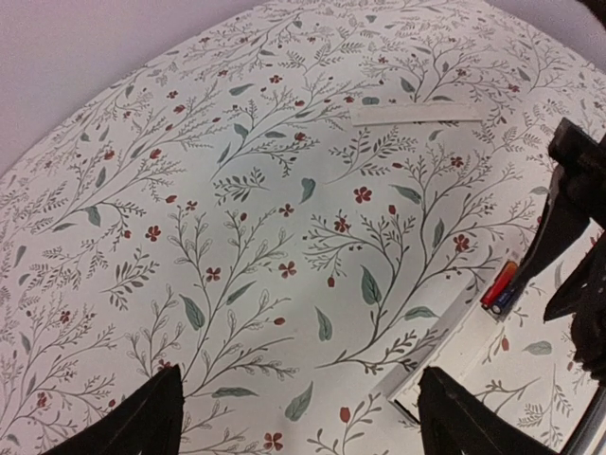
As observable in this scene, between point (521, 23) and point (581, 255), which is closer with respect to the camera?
point (581, 255)

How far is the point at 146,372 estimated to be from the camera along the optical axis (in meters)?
0.222

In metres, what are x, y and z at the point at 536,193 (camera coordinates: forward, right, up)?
(0.260, 0.233, 0.029)

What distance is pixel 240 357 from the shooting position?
224 millimetres

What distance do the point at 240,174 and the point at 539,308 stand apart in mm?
296

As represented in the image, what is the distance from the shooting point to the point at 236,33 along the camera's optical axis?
1.489ft

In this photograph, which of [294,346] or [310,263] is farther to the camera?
[310,263]

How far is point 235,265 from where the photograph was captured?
261mm

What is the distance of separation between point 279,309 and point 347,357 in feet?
0.206

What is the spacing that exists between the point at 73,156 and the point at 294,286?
0.354m

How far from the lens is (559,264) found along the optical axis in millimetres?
224

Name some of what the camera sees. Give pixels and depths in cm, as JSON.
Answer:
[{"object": "flat white strip", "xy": [417, 114], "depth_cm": 32.0}]

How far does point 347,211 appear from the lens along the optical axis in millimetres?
274

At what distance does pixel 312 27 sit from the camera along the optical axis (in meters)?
0.438

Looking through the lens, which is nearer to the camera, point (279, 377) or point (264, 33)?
point (279, 377)

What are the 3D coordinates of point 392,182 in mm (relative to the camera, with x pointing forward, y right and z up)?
(283, 84, 37)

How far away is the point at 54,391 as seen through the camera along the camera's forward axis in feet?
0.704

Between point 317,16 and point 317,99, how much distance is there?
0.224 m
